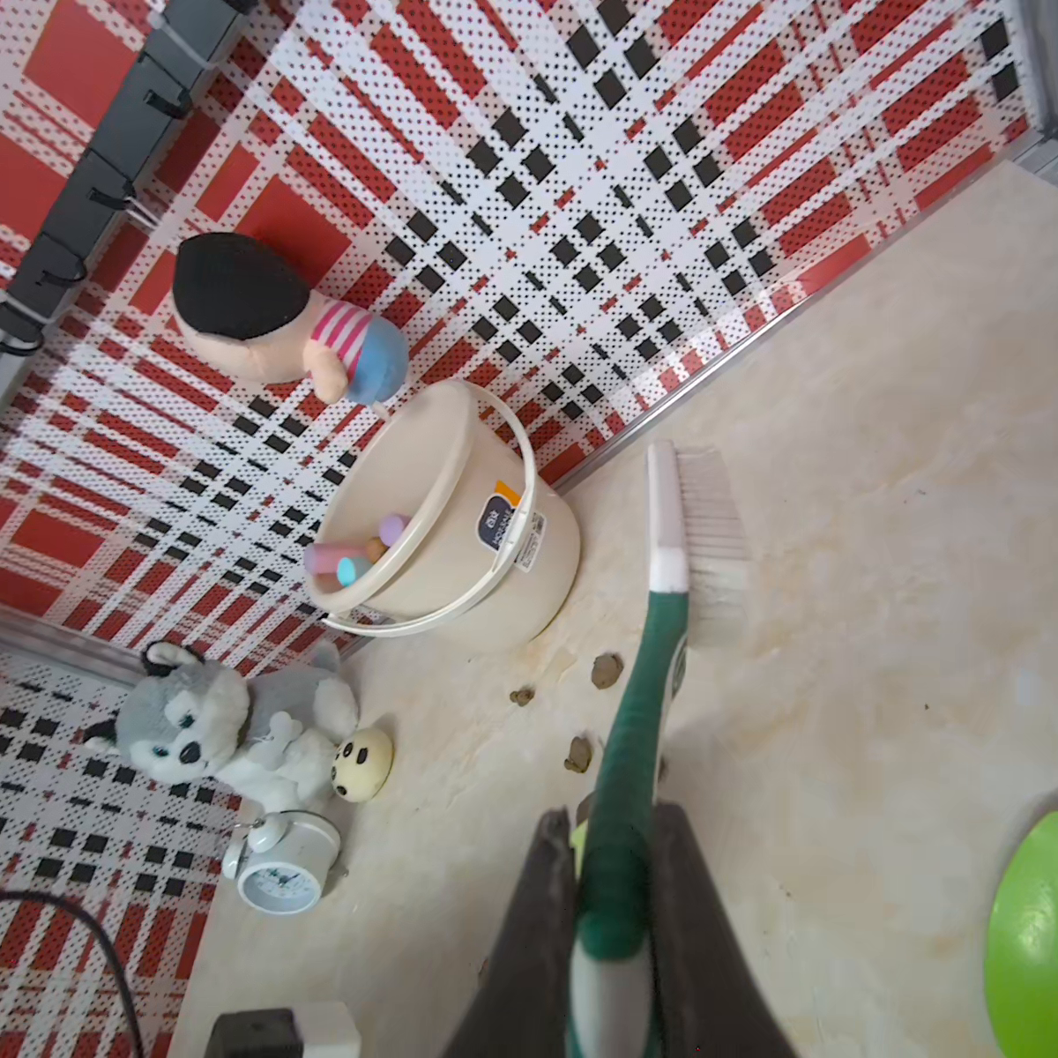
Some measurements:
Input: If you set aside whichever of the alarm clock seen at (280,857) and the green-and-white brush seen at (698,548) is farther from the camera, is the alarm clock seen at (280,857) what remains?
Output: no
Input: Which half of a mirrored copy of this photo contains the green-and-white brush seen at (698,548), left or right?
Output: left
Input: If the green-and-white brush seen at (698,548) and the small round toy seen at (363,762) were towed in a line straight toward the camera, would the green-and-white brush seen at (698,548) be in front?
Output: yes
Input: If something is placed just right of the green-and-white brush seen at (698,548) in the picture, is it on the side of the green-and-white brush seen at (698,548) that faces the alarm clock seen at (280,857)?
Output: no
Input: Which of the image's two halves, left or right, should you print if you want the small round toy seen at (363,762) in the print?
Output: left
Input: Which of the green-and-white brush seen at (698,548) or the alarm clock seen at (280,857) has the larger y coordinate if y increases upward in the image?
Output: the green-and-white brush
